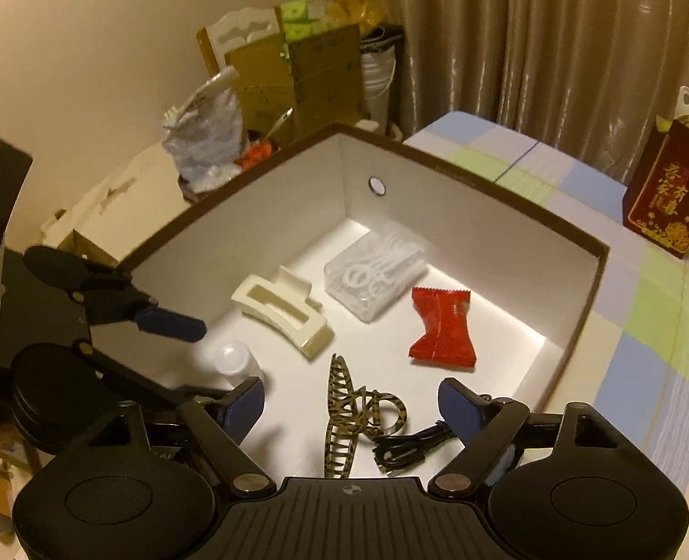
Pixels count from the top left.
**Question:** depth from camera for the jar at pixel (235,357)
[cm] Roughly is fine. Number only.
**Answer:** 23

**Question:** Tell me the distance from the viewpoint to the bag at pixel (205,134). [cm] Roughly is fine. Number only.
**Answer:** 88

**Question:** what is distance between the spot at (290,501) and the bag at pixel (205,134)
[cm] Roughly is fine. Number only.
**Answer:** 103

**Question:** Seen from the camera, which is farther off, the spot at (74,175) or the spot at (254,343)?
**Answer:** spot at (74,175)

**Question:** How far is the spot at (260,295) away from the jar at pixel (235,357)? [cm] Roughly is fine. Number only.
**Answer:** 8

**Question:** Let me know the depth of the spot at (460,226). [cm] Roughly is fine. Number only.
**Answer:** 26

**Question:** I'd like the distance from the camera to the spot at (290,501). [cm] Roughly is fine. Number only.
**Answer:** 5

